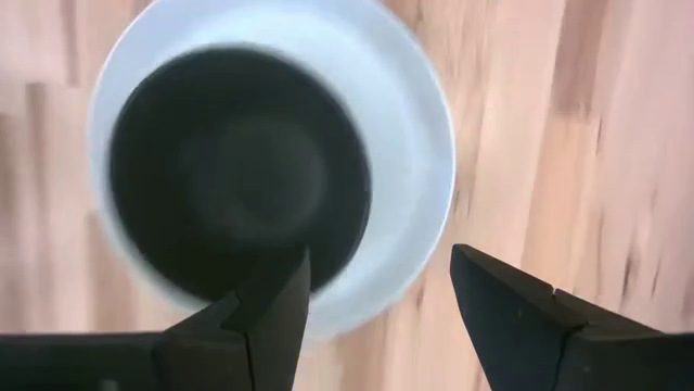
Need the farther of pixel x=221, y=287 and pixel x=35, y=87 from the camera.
pixel x=35, y=87
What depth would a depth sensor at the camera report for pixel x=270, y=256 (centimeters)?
24.1
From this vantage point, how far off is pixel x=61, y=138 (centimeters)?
28.0
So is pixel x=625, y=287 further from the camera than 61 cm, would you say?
no
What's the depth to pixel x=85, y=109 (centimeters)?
27.5
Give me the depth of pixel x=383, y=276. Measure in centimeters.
26.8
